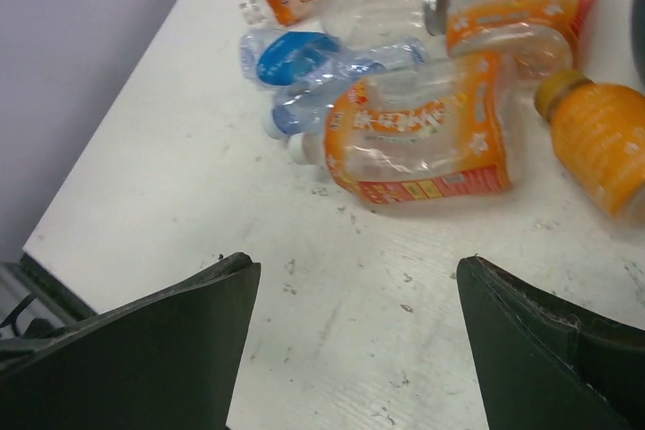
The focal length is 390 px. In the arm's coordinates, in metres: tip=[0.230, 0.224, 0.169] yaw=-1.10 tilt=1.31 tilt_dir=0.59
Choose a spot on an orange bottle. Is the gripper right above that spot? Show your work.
Orange bottle: at (637, 160)
Where the gripper would land: (454, 321)
Offset right in the picture ~ 0.125 m
Offset up in the picture ~ 0.072 m
Picture right, in the arm's axes = (cos(yaw), sin(yaw)) = (cos(-1.10), sin(-1.10)) = (0.454, -0.891)
Picture up, in the arm's axes = (-sin(yaw), cos(yaw)) = (0.891, 0.454)
Move = offset right * picture right + offset up * picture up = 0.125 * (0.454, -0.891) + 0.072 * (0.891, 0.454) = (0.121, -0.079) m
Target = tip + move = (0.230, 0.224) + (0.121, -0.079) = (0.351, 0.145) m
Distance to move = sqrt(0.121**2 + (-0.079)**2) = 0.145 m
Lined up (within 0.02 m)? 0.145 >= 0.02, so no
